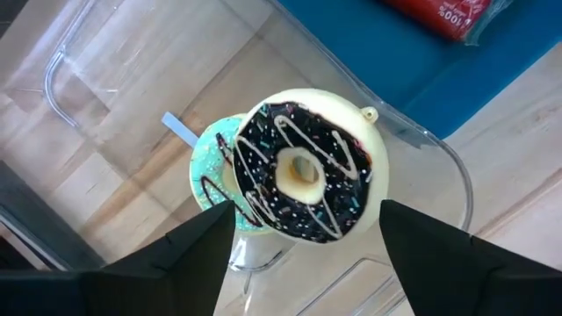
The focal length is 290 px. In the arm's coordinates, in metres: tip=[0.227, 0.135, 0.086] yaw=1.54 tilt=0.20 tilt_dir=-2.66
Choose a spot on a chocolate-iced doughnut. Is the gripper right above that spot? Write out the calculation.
Chocolate-iced doughnut: at (306, 176)
Where the gripper would land: (310, 188)
Gap right in the picture ≈ -0.002 m
Gap up in the picture ≈ 0.004 m
Picture right, in the arm's axes = (cos(yaw), sin(yaw)) = (cos(1.54), sin(1.54)) = (0.031, 1.000)
Picture up, in the arm's axes = (-sin(yaw), cos(yaw)) = (-1.000, 0.031)
Move = gap right * picture right + gap up * picture up = -0.002 * (0.031, 1.000) + 0.004 * (-1.000, 0.031) = (-0.004, -0.002) m
Goal = tip + move = (0.227, 0.135) + (-0.004, -0.002) = (0.223, 0.133) m
Distance to move = sqrt((-0.004)^2 + (-0.002)^2) = 0.004 m
Lined up (within 0.02 m)? 0.004 < 0.02, so yes
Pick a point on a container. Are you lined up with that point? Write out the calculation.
Container: at (88, 79)
Where the gripper would land: (310, 188)
Gap right in the picture ≈ -0.168 m
Gap up in the picture ≈ 0.062 m
Picture right, in the arm's axes = (cos(yaw), sin(yaw)) = (cos(1.54), sin(1.54)) = (0.031, 1.000)
Picture up, in the arm's axes = (-sin(yaw), cos(yaw)) = (-1.000, 0.031)
Move = gap right * picture right + gap up * picture up = -0.168 * (0.031, 1.000) + 0.062 * (-1.000, 0.031) = (-0.067, -0.166) m
Goal = tip + move = (0.227, 0.135) + (-0.067, -0.166) = (0.160, -0.031) m
Distance to move = sqrt((-0.067)^2 + (-0.166)^2) = 0.179 m
Lined up (within 0.02 m)? 0.179 >= 0.02, so no
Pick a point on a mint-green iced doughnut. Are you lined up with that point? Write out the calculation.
Mint-green iced doughnut: at (213, 172)
Where the gripper would land: (310, 188)
Gap right in the picture ≈ -0.062 m
Gap up in the picture ≈ -0.001 m
Picture right, in the arm's axes = (cos(yaw), sin(yaw)) = (cos(1.54), sin(1.54)) = (0.031, 1.000)
Picture up, in the arm's axes = (-sin(yaw), cos(yaw)) = (-1.000, 0.031)
Move = gap right * picture right + gap up * picture up = -0.062 * (0.031, 1.000) + (-0.001) * (-1.000, 0.031) = (-0.001, -0.062) m
Goal = tip + move = (0.227, 0.135) + (-0.001, -0.062) = (0.226, 0.073) m
Distance to move = sqrt((-0.001)^2 + (-0.062)^2) = 0.062 m
Lined up (within 0.02 m)? 0.062 >= 0.02, so no
